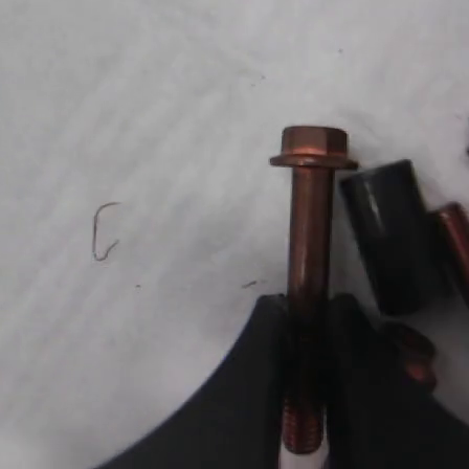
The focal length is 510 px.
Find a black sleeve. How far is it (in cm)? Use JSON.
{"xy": [391, 239], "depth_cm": 11.6}
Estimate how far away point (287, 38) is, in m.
0.128
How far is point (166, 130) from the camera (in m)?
0.136
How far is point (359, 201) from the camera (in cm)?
11.6
